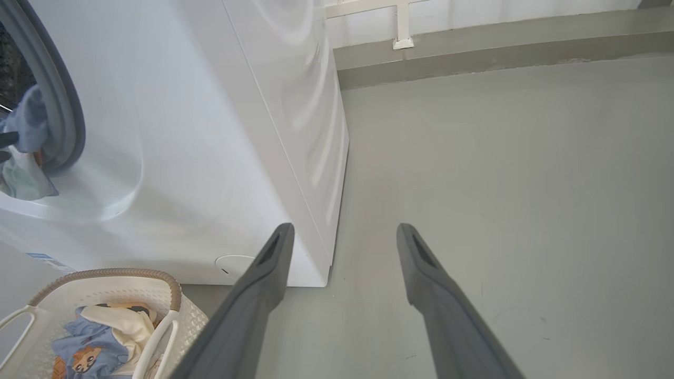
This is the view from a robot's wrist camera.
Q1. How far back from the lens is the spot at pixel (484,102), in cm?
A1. 66.4 cm

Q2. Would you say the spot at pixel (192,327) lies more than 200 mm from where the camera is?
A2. yes

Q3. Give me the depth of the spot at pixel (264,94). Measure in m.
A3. 0.229 m

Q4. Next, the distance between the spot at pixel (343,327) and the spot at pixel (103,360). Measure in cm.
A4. 34.0 cm

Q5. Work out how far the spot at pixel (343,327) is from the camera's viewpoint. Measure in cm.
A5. 37.5 cm

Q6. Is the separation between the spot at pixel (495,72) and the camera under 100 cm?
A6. yes

